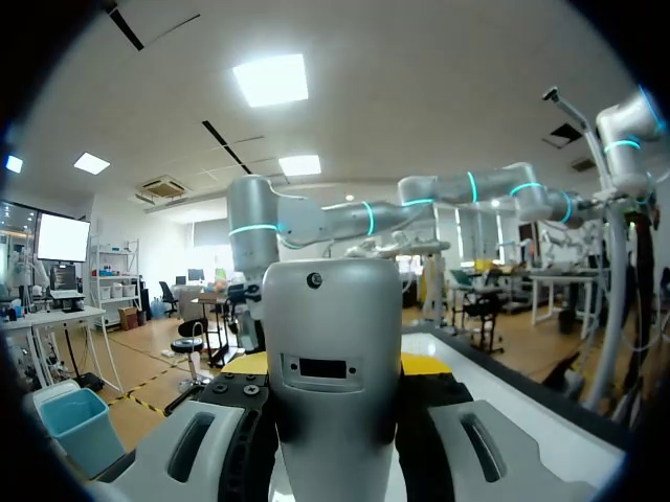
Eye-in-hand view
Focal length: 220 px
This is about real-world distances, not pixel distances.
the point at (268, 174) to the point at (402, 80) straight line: 265 cm.
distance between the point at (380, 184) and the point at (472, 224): 230 cm.
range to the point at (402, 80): 147 cm.
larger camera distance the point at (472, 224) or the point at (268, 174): The point at (472, 224).
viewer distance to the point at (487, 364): 39 cm.
